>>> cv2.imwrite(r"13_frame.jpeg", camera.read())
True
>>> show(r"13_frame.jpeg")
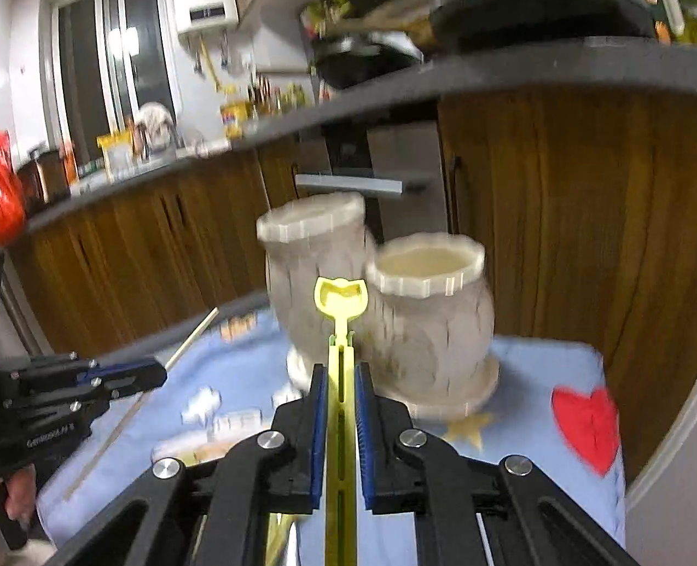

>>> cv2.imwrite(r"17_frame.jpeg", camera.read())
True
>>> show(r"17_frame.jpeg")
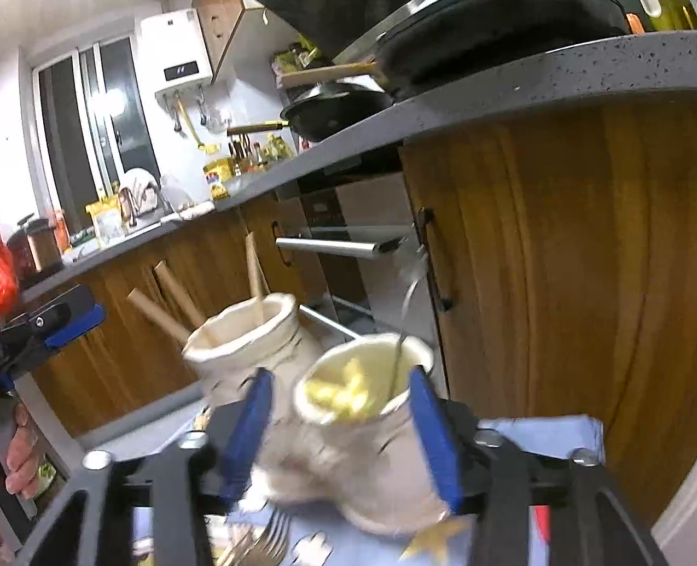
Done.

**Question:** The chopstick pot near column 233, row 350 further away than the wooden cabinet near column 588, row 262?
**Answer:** no

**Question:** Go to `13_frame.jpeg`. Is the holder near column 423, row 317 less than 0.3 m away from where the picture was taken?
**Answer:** yes

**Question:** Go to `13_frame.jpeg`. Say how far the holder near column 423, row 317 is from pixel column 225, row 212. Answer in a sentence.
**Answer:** The direct distance between the holder near column 423, row 317 and pixel column 225, row 212 works out to 1.303 m.

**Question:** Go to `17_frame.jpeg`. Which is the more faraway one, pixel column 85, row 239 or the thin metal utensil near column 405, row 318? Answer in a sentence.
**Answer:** Measured from the camera, the farther of pixel column 85, row 239 and the thin metal utensil near column 405, row 318 is pixel column 85, row 239.

